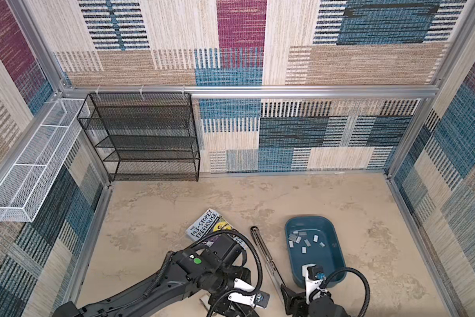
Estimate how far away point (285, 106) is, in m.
1.044
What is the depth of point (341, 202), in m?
1.135
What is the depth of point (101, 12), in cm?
79.3
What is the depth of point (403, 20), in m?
0.823
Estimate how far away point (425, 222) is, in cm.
106.3
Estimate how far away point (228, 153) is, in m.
1.199
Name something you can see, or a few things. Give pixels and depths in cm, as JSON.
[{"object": "staple strips in tray", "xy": [295, 237], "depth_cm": 102.7}, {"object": "white wire mesh basket", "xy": [15, 201], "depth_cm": 70.4}, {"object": "black wire mesh shelf", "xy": [138, 134], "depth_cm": 112.3}]
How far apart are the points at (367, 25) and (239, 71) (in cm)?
38.2
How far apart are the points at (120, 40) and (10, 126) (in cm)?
37.2
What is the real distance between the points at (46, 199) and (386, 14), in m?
1.009
